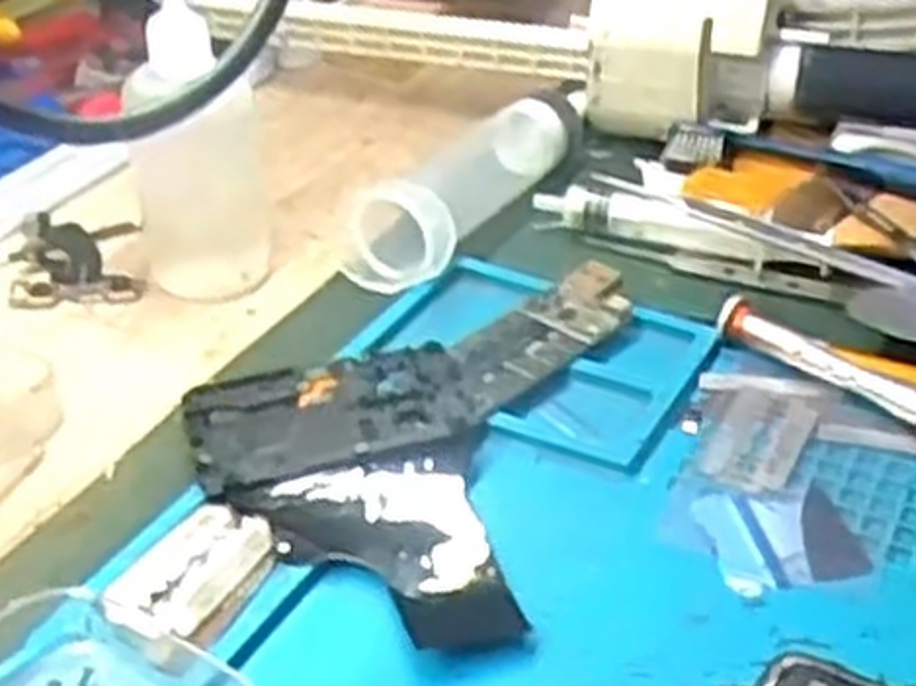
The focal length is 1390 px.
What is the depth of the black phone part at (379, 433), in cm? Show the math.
Endpoints: (198, 481), (632, 305)
Real size ≈ 11.8 cm
Size in pixels = √((632 − 198)² + (481 − 305)²) = 468 px
Distance = focal length × real size ÷ size in pixels = 1390 × 11.8 ÷ 468 = 35.0 cm
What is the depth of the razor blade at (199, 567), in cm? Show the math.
Endpoints: (150, 628), (260, 519)
Real size ≈ 3.4 cm
Size in pixels = √((260 − 150)² + (628 − 519)²) = 155 px
Distance = focal length × real size ÷ size in pixels = 1390 × 3.4 ÷ 155 = 30.5 cm
